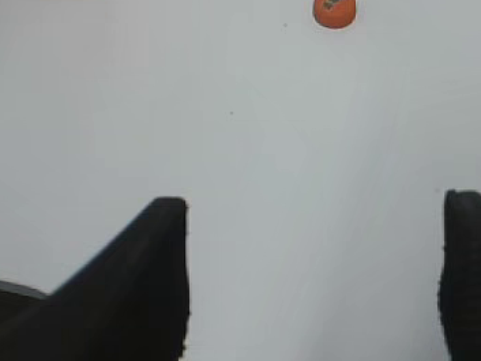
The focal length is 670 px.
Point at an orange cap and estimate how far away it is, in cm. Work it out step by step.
Pixel: (333, 3)
Edge pixels: (314, 7), (356, 7)
Size in the image = 356 − 314 = 42 px
True size ≈ 2.8 cm
Depth = focal length × true size ÷ size in the image = 670 × 2.8 ÷ 42 = 44.7 cm
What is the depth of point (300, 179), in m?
0.374
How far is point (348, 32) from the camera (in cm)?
44.2
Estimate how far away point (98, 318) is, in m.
0.079
